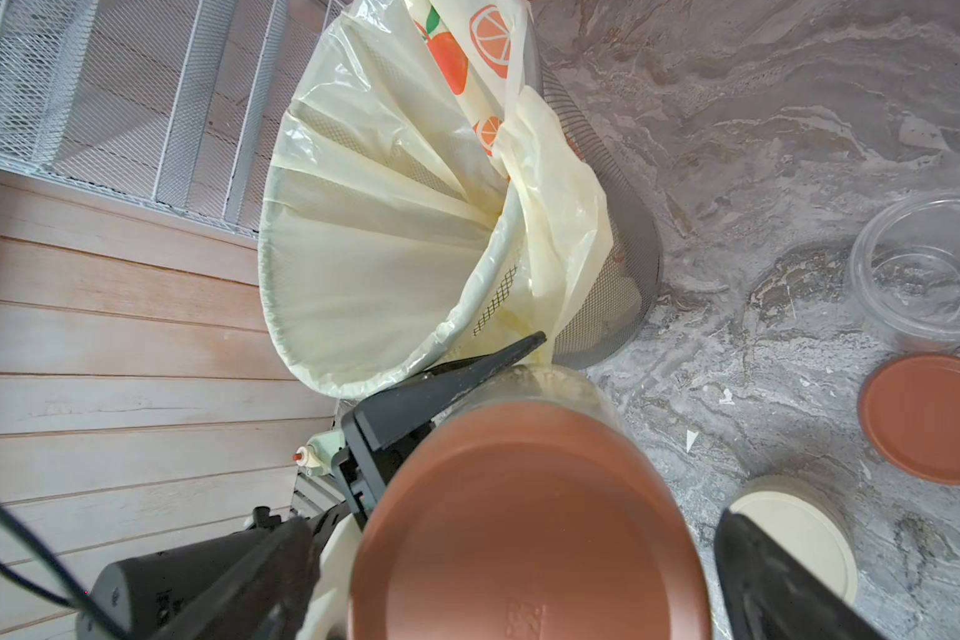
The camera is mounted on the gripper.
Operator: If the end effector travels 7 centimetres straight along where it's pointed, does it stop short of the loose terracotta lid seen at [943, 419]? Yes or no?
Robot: Yes
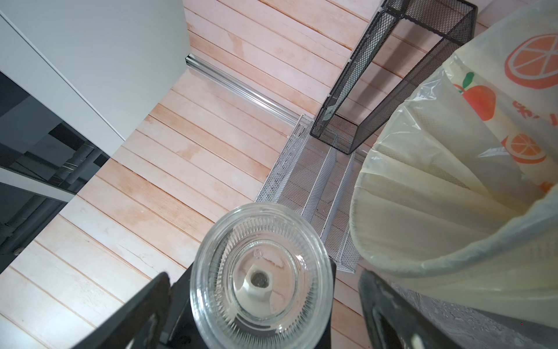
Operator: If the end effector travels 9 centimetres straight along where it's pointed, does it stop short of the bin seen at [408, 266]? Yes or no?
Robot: No
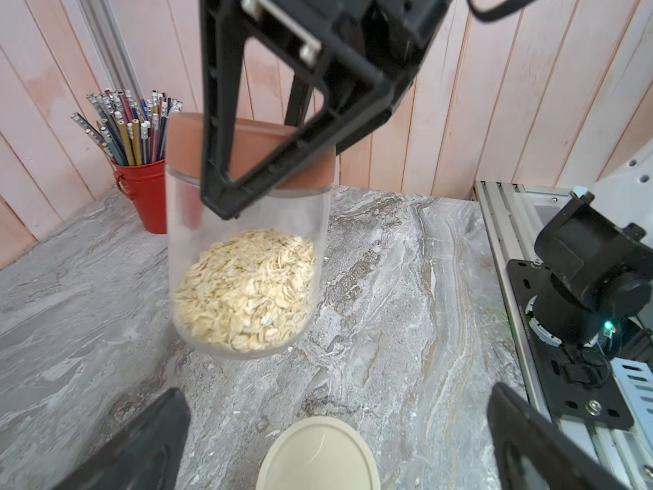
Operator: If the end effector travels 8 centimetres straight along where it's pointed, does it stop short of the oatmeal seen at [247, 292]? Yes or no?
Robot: No
